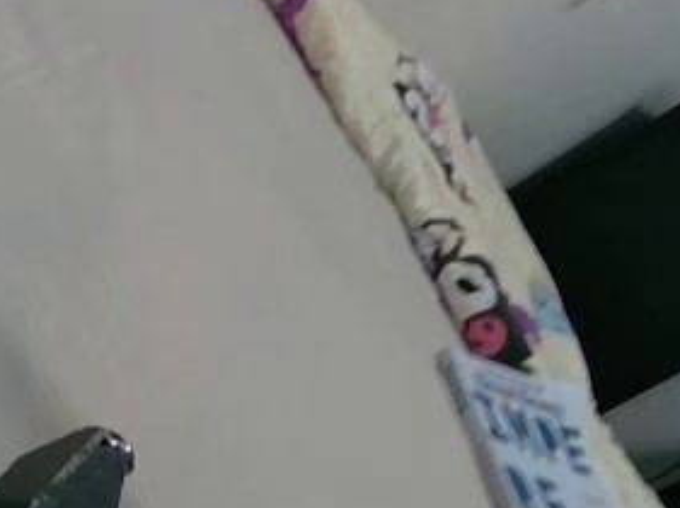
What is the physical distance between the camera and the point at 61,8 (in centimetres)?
52.7

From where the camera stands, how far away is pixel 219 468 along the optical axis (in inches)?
14.69

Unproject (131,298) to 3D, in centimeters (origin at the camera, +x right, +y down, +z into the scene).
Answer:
(-8.4, 1.8, 39.8)

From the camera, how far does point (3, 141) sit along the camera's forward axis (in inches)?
15.47

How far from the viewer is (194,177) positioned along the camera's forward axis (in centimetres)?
53.9

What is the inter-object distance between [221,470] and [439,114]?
1076 mm

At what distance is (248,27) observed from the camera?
920mm

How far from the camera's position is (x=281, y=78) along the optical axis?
92.0cm

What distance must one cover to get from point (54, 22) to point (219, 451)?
24.9cm

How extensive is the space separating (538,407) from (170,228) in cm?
38.2

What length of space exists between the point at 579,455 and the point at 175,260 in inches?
16.37

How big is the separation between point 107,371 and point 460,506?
295 mm

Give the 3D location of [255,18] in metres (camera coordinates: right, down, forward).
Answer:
(-0.082, -0.229, 0.988)

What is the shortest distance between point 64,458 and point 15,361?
233 mm

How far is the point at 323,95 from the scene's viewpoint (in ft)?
3.572

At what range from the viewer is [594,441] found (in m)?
0.777

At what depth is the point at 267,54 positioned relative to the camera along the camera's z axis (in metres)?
0.920

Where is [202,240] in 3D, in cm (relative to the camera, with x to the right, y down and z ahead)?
(-6.8, -0.6, 49.2)
